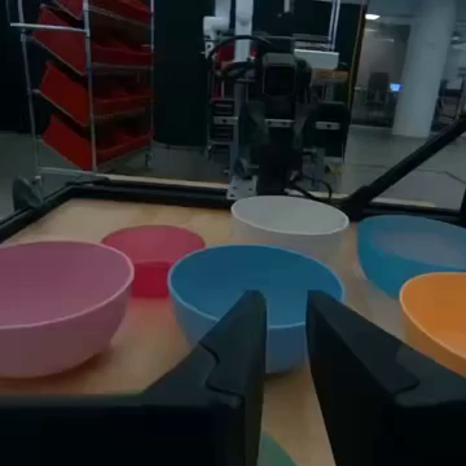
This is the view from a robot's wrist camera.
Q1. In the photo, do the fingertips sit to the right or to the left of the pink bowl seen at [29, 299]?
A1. Right.

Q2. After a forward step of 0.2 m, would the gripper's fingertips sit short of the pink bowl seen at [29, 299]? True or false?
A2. True.

